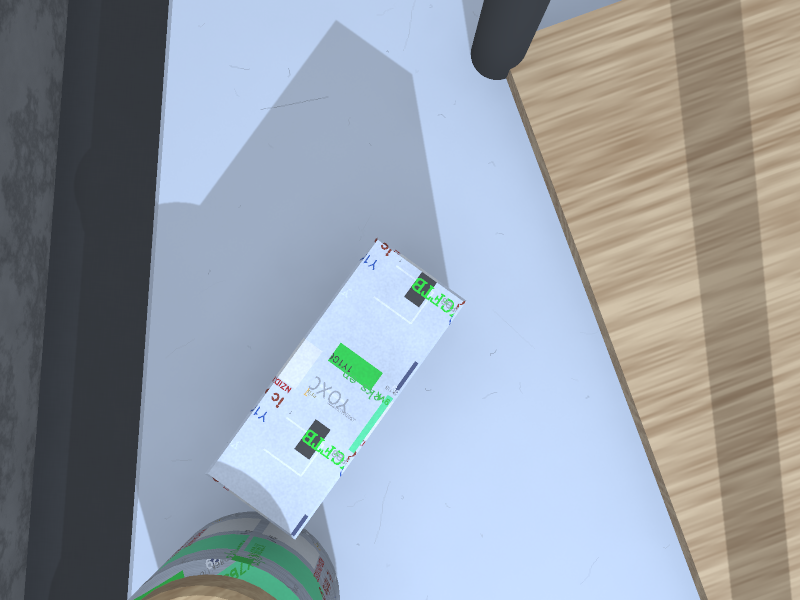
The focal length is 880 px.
Question: I'd like the distance from the camera to the box at pixel <335, 387>. Measure in cm.
Answer: 26.2

Question: Tell me the distance between the camera and point <623, 52>. Measure in cm.
Answer: 32.3

Question: Which one is deeper in the image, point <210, 453> or point <194, 573>?
Answer: point <210, 453>

Question: So how far away from us is point <185, 589> in this picture (cm)?
Answer: 23.5

